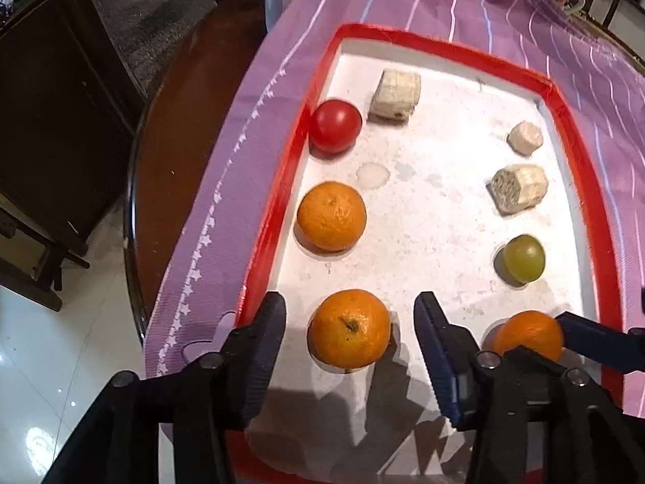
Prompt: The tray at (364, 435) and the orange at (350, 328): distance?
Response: 0.059 meters.

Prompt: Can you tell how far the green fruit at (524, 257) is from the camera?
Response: 0.150 meters.

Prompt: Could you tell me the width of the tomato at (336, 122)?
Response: 0.029 meters.

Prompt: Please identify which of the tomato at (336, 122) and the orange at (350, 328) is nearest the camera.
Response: The orange.

